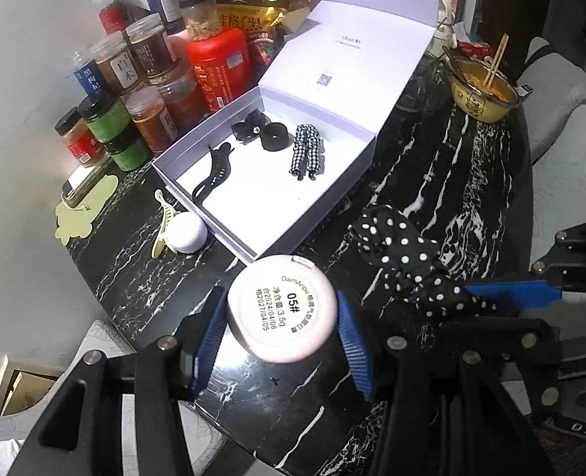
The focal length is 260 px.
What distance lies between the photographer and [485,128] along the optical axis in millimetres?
403

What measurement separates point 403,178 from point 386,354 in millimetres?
334

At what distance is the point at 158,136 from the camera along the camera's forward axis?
0.370 meters

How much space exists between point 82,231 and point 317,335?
46.6 centimetres

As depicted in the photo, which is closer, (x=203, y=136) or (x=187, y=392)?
(x=187, y=392)

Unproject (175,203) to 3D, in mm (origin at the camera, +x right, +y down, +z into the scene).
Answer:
(-175, -50, 363)

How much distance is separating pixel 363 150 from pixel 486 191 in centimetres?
23.1

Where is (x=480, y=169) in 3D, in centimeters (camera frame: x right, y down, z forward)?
(32.4, -11.4, 35.6)

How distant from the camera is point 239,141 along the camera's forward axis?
393mm

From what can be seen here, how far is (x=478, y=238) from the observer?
304 mm

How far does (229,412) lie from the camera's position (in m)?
0.237

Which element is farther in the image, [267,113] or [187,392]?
[267,113]

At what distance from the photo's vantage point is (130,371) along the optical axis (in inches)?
2.55

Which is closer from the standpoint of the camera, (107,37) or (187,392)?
(187,392)

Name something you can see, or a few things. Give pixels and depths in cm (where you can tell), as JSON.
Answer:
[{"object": "white round case", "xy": [187, 231], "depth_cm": 30.2}, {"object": "black bow", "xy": [248, 127], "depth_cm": 38.7}, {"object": "round pink compact", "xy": [283, 309], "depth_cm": 10.5}, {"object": "red canister", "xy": [218, 64], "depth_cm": 32.5}, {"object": "open white box", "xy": [334, 170]}, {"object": "checked scrunchie", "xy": [306, 152], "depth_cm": 36.3}]

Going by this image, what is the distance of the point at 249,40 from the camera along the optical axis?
0.356 meters

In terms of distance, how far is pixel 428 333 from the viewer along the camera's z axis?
259 mm

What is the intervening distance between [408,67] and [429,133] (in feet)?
0.537
